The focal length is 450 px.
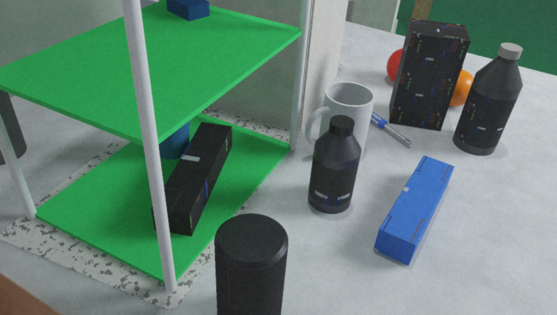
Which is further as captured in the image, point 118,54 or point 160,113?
point 118,54

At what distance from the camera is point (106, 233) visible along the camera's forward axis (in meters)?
0.543

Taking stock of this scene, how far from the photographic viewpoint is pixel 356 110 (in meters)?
0.641

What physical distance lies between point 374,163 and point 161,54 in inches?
14.11

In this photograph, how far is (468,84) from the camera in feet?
2.642

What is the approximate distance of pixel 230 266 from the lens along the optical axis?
1.251 feet

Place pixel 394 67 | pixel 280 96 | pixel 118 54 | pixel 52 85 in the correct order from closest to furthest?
pixel 52 85
pixel 118 54
pixel 280 96
pixel 394 67

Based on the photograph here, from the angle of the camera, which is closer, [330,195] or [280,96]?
[330,195]

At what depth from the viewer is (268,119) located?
2.501 ft

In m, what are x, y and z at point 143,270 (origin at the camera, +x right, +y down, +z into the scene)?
(-0.151, 0.126, 0.505)

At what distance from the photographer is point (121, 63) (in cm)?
48.7

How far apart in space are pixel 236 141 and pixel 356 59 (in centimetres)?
41.2

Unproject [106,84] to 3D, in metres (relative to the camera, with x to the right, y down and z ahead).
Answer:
(-0.172, -0.073, 0.451)

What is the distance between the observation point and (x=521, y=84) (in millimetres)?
666

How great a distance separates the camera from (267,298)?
409mm

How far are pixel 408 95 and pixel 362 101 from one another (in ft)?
0.336

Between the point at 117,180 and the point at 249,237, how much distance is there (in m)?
0.297

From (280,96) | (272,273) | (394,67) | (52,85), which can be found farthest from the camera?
(394,67)

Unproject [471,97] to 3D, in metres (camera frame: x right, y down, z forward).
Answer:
(0.297, -0.092, 0.696)

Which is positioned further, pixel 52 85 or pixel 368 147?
pixel 368 147

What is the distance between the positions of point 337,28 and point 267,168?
1.030ft

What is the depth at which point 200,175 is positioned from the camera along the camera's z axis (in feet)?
1.903

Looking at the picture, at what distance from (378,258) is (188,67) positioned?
0.314 meters
